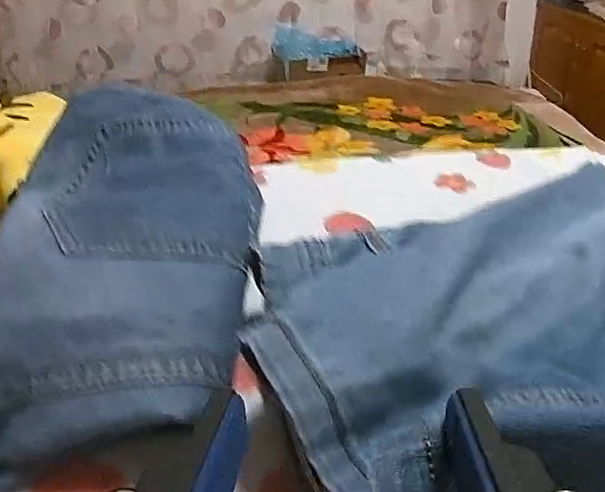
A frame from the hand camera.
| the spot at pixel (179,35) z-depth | 190.1cm. |
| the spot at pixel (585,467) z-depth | 14.9cm. |
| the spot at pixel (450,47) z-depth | 207.6cm. |
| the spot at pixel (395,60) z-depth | 208.7cm. |
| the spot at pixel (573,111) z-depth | 191.0cm. |
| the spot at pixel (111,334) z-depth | 21.7cm. |
